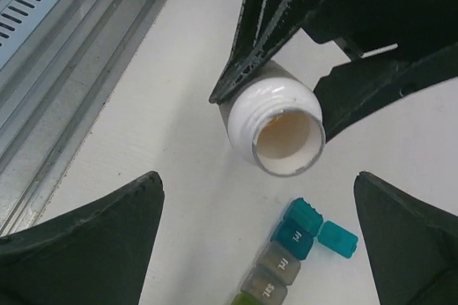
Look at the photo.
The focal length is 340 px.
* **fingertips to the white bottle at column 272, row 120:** 0.028 m
